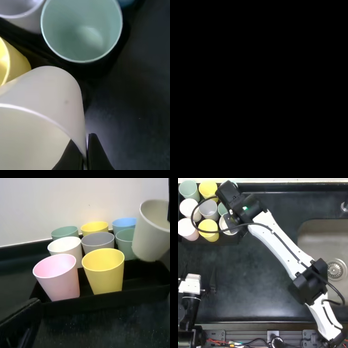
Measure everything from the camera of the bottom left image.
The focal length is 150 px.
Which way and how far, on each of its three axes, should the hand travel to reach the white cup near (x=157, y=232)? No need to be exact. Answer in a sentence.
Answer:
For the jaws to reach the white cup near (x=157, y=232), they need to travel 2 in to the right, 1 in up and 5 in forward.
The pink cup near (x=55, y=276): left or right of the hand? Answer in a sentence.
Answer:
Compared with the jaws, the pink cup near (x=55, y=276) is off to the left.
